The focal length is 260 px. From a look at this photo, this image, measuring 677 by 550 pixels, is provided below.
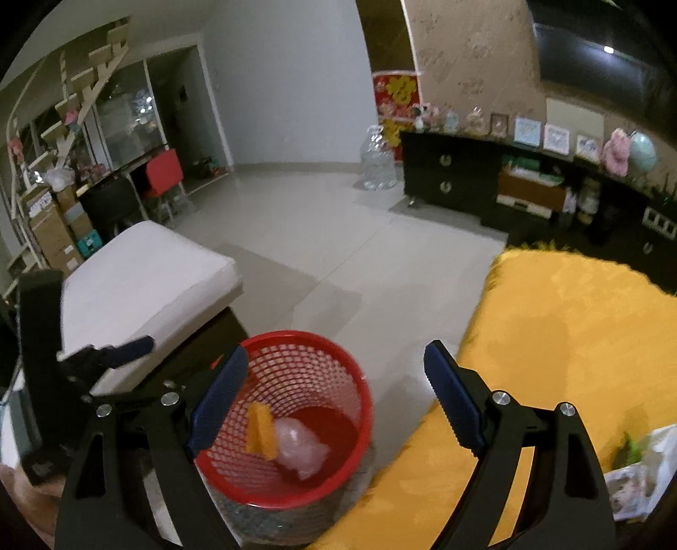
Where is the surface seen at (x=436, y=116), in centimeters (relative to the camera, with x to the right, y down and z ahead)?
(50.2, -81.5, 106.8)

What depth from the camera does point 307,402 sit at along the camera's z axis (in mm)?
396

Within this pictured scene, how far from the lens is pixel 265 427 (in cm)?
28.3

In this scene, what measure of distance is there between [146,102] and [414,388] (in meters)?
3.802

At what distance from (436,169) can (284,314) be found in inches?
38.41

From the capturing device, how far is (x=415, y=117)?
1129 millimetres

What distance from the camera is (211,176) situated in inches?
132.94

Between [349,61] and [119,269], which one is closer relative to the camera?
[119,269]

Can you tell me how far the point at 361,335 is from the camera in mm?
791

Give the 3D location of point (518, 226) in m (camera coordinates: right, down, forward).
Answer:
(0.864, -0.245, 1.005)

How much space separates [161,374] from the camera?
15.97 inches

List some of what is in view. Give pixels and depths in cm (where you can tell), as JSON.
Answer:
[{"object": "basket", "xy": [342, 372], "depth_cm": 28.8}, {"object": "foam net", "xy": [262, 431]}, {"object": "wad", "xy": [300, 448], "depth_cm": 28.9}, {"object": "yellow cloth-covered table", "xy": [571, 338]}]

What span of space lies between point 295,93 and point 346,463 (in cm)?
250.0

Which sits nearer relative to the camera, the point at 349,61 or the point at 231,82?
the point at 349,61

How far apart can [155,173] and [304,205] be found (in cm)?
133.3

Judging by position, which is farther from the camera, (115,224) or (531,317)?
(115,224)

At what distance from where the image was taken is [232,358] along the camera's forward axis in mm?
98

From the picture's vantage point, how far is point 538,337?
0.245 m
